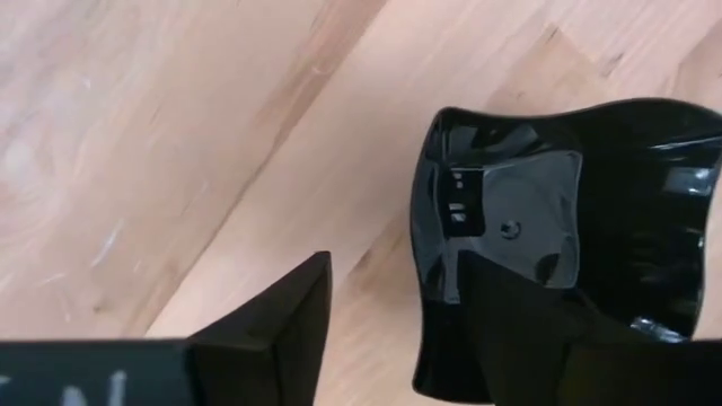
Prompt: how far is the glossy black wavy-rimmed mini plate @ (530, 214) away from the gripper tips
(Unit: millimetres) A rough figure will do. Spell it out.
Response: forty millimetres

